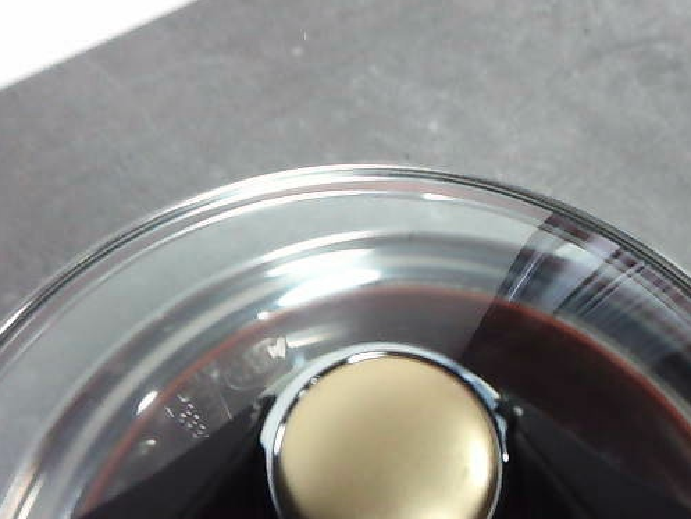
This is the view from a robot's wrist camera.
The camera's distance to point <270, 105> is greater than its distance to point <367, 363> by 15.7 inches.
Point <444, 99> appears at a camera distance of 19.8 inches.
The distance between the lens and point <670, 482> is 6.0 inches.
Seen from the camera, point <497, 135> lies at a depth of 18.6 inches.
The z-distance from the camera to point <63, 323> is 7.0 inches.
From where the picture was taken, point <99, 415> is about 6.7 inches away.
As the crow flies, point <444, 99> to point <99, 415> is 15.8 inches.
